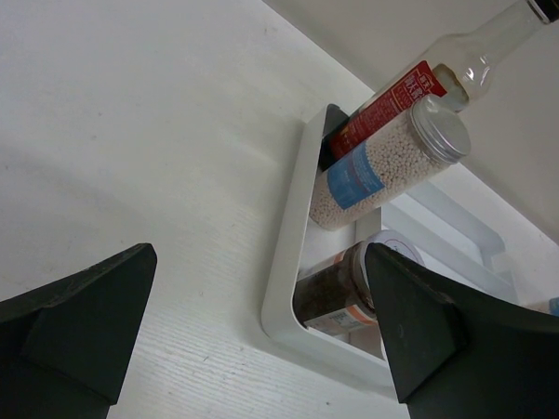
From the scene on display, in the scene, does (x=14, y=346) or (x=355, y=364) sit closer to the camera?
(x=14, y=346)

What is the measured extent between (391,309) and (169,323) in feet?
0.571

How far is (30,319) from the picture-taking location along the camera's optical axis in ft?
0.239

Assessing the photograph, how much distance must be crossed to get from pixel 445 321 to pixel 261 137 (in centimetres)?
32.6

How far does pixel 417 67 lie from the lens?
318mm

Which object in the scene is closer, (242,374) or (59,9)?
(242,374)

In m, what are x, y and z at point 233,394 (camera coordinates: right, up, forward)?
(-0.032, -0.128, 0.248)

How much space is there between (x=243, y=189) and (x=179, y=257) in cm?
9.6

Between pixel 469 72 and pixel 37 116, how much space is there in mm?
336

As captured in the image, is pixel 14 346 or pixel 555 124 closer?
pixel 14 346

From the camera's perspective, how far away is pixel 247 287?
29.2 centimetres

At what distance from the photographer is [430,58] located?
0.312m

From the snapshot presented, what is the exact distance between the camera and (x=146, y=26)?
1.178ft

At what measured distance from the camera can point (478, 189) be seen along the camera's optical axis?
0.675 meters

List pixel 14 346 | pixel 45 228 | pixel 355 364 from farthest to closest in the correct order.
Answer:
pixel 355 364, pixel 45 228, pixel 14 346

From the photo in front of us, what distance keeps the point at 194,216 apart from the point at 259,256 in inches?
2.60

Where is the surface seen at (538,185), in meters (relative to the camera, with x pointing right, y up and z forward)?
(0.509, 0.048, 0.719)

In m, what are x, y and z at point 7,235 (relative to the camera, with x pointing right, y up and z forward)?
(-0.163, -0.016, 0.211)

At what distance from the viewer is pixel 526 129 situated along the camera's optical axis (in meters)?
0.634

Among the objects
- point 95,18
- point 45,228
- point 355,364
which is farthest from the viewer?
point 95,18

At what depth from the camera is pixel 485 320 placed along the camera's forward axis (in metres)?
0.070

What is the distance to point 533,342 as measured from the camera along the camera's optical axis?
5.4 centimetres

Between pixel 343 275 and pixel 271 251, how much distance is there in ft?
0.263
